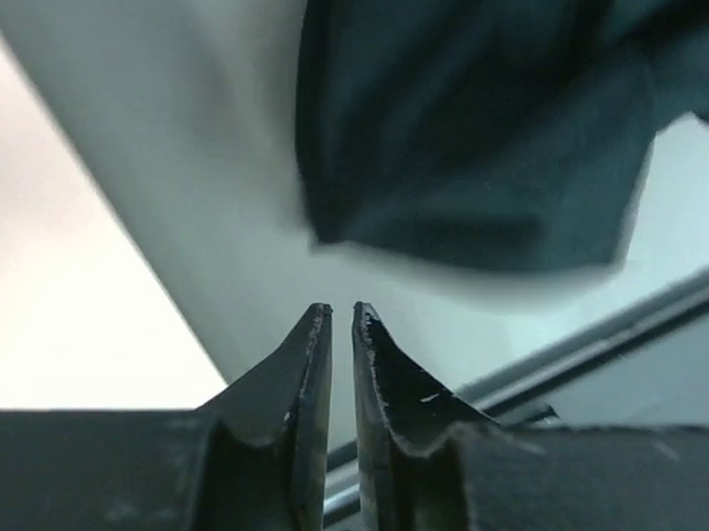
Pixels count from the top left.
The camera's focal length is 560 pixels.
<question>what depth is the spot at (327, 190) at
No need to be exact. Reply in plain English.</question>
<answer>It's 237 mm away.</answer>
<question>Is the spot at (118, 218) farther from the camera than the spot at (642, 370)?</question>
<answer>no</answer>
<question>Is the spot at (640, 378) or the spot at (504, 175) the nearer one? Reply in plain English.</question>
<answer>The spot at (504, 175), by the look of it.</answer>
<question>So how far away from us is the spot at (294, 56) in this picture? No need to be exact. Reply in plain English.</question>
<answer>I'd say 238 mm.</answer>
<question>What's the range from the camera to the spot at (294, 116)? No need to be exact. Reply in plain English.</question>
<answer>Close to 250 mm.</answer>
<question>How far is the spot at (504, 175) to the spot at (294, 116)? No need to be exact. Reply in plain English.</question>
<answer>About 96 mm apart.</answer>
<question>Give the 3D distance separating the spot at (294, 56) and the spot at (642, 370). No need to be exact. Reply in plain English.</question>
<answer>Somewhere around 322 mm.</answer>
